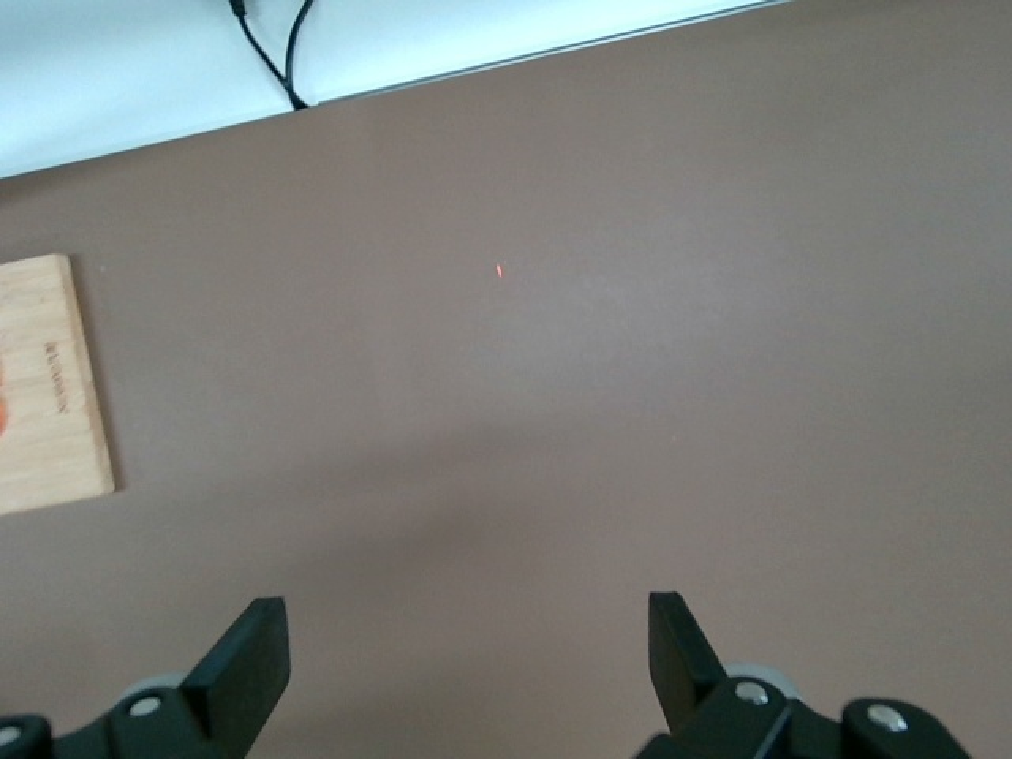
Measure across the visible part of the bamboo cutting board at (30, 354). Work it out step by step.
True span ≈ 24.2 cm
Endpoints: (13, 262), (59, 503)
Span in the image = √((59 - 13)² + (503 - 262)²) = 245 px
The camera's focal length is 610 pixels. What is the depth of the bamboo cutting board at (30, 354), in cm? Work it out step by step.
Depth = focal length × true span / span in the image = 610 × 24.2 / 245 = 60.3 cm
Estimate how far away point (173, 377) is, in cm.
60.5
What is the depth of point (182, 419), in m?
0.60
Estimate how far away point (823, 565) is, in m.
0.58
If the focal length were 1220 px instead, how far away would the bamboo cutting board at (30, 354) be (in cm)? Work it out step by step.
Depth = focal length × true span / span in the image = 1220 × 24.2 / 245 = 120.5 cm
